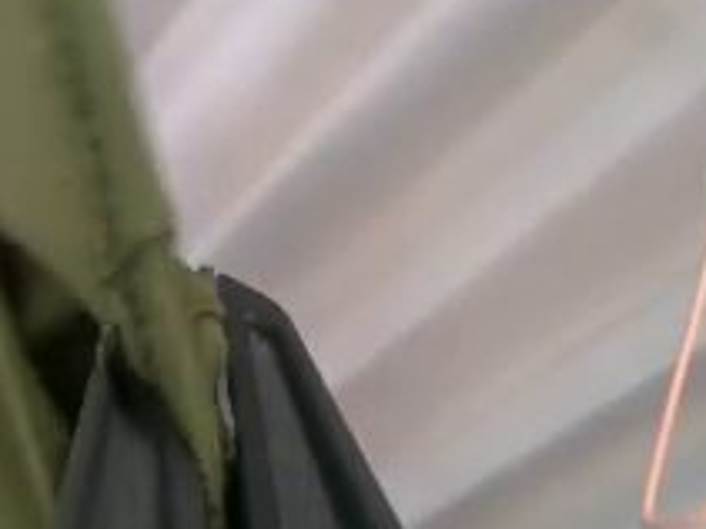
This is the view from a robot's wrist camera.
What's nearer the camera in this picture, pixel 664,108 or pixel 245,1? Answer: Pixel 664,108.
Find the distance between pixel 664,108 and pixel 593,450. No need to be exact. Say it as you would aloud. Answer: Thirty-seven centimetres.
From this vantage point, how far off is pixel 506,75? No need to be exact. Say it as you would aloud. Answer: One hundred twenty-four centimetres.
how far away is pixel 493,239 from pixel 245,1
No need to be exact. Say it as you would aloud. Answer: Forty-four centimetres.
Where along the depth axis is pixel 433,510, counting from the camera? No need to be exact. Say it as you would aloud. Answer: One hundred thirty-six centimetres.
distance camera pixel 393,202
No need to be exact. Say it as you would aloud. Answer: One hundred thirty-five centimetres.
Give me the range from the camera to pixel 593,450. No need to be exact. Say it as you would aloud. Answer: One hundred twenty-five centimetres.
How far is pixel 493,239 from where the picture was taken? No need to be exact. Say it as you would aloud. Answer: One hundred twenty-eight centimetres.
